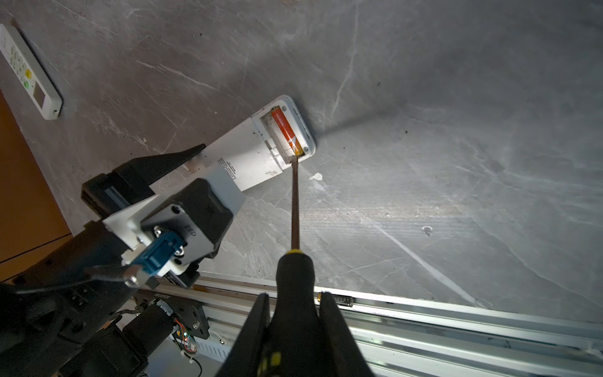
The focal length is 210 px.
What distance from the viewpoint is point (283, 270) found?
3.57 inches

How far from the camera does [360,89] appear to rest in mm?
166

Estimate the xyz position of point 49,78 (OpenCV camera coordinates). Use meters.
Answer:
(-0.398, -0.158, 0.343)

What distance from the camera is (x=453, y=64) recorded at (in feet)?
0.46

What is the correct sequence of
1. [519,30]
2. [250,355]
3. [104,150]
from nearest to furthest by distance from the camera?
[250,355] < [519,30] < [104,150]

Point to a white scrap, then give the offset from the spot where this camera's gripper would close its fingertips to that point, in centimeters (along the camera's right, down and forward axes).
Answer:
(316,177), offset (2.2, -5.5, 10.9)

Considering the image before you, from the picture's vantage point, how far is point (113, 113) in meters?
0.30

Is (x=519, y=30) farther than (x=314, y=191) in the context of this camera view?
No

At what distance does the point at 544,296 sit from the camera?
0.16 metres

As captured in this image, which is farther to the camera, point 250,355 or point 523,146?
point 523,146

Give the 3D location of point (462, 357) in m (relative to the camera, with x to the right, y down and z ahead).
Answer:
(0.157, 0.153, 0.198)

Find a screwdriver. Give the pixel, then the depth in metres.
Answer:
(295,208), 0.134 metres

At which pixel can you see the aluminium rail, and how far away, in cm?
(457, 313), 19.2 cm

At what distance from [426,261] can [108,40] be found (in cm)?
42.4

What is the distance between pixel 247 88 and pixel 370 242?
182 millimetres

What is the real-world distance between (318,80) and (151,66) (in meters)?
0.20

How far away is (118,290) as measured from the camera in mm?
151

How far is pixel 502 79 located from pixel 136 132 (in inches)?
15.12

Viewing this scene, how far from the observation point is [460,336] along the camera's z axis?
0.657 feet

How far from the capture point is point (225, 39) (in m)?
0.20
